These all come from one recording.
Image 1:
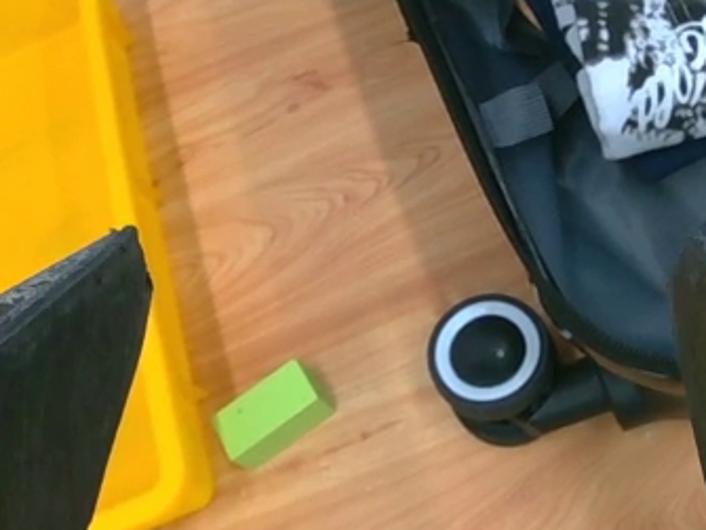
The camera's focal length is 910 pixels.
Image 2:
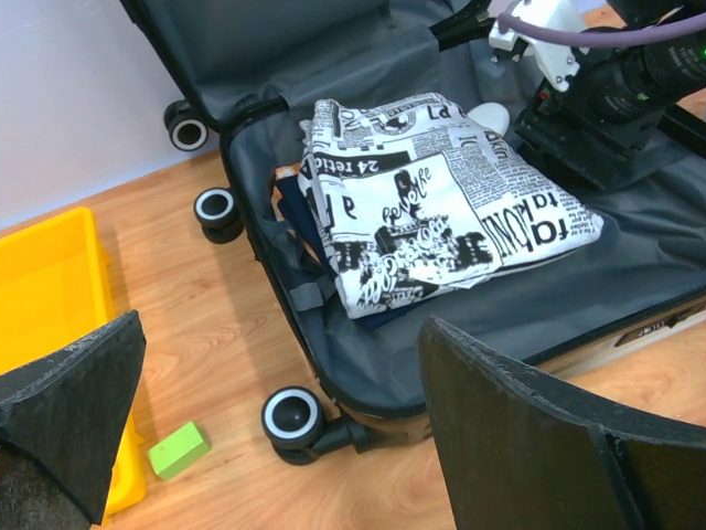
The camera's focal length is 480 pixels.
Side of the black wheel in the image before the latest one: right.
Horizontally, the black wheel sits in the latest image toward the left.
